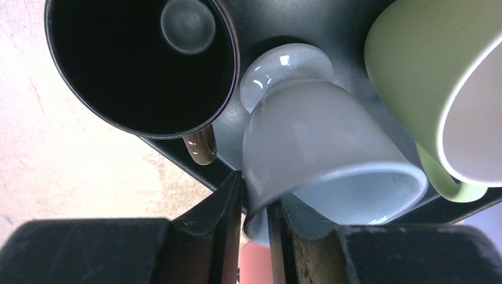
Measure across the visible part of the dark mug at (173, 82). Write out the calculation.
True span: about 6.4 cm
Edge pixels: (66, 82), (236, 82)
Apparent span = 236 - 66 = 170 px
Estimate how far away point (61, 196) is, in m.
0.244
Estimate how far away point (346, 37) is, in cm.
17.4
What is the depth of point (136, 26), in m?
0.136
